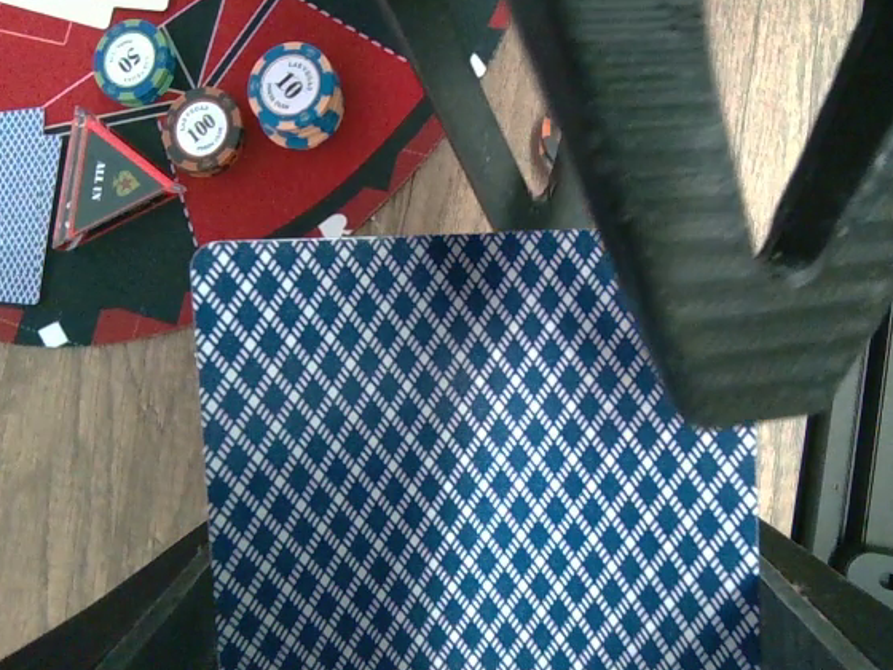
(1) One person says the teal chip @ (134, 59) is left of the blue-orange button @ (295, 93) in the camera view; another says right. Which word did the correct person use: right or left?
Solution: left
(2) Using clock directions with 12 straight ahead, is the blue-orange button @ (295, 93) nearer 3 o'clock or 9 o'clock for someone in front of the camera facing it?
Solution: 3 o'clock
